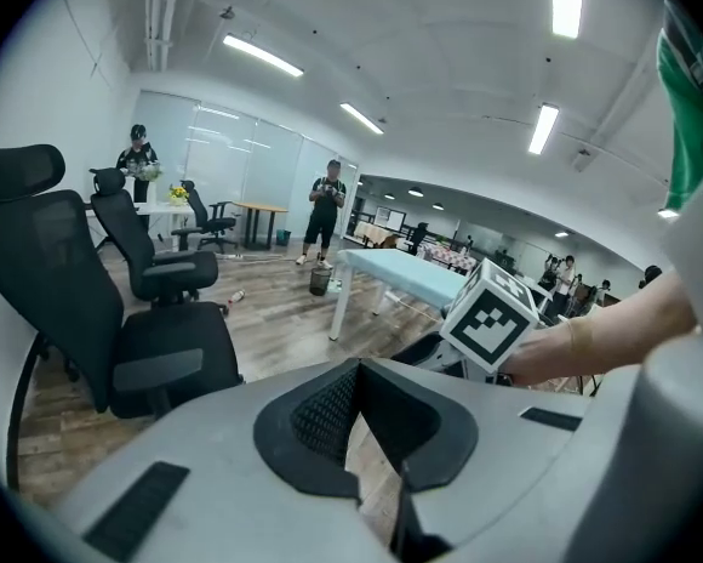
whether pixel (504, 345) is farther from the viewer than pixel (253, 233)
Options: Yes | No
No

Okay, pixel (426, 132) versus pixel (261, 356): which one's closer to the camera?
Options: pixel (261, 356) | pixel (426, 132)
pixel (261, 356)

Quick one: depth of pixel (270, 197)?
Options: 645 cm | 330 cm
330 cm

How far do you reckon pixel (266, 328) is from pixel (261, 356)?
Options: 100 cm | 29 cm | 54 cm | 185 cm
29 cm

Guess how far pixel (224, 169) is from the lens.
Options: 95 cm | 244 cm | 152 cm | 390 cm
244 cm

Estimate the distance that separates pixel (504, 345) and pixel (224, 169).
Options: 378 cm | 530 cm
378 cm

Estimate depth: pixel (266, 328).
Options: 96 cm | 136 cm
136 cm

